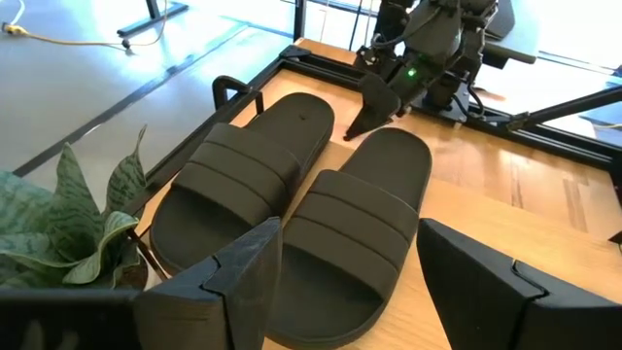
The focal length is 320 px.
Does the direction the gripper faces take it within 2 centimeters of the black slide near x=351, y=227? no
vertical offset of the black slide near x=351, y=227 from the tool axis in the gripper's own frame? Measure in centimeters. down by 6
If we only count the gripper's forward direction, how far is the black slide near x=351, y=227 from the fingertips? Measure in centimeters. 11
